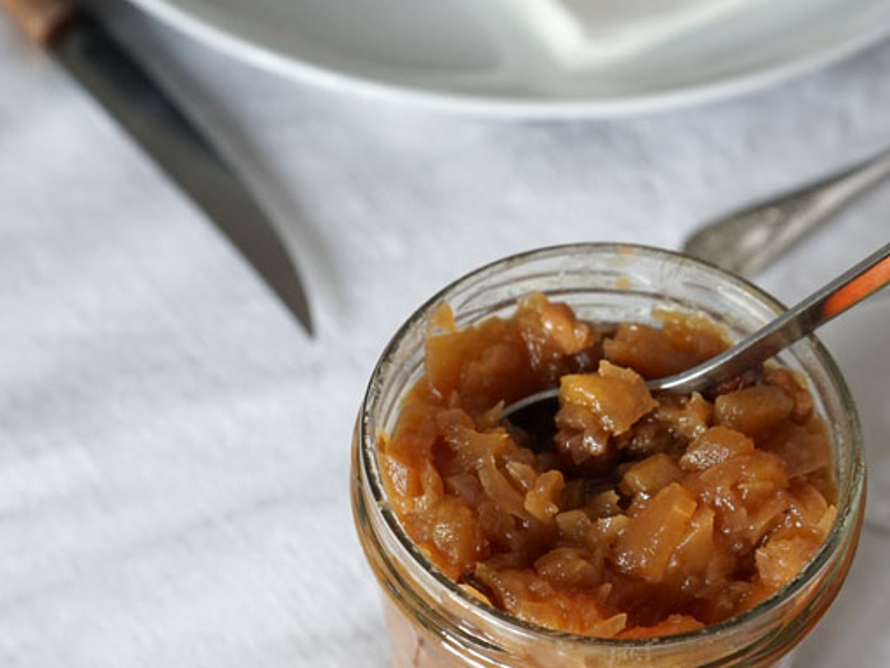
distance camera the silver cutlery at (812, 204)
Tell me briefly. Somewhere near 49.6 cm.
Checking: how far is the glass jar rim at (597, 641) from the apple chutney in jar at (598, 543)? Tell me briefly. 2.2 cm or so.
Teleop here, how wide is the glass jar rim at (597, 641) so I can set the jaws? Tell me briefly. Just about 7.9 cm.
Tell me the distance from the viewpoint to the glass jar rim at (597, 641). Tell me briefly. About 34.7 cm from the camera.
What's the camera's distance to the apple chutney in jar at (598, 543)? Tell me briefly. Depth: 36.4 cm.
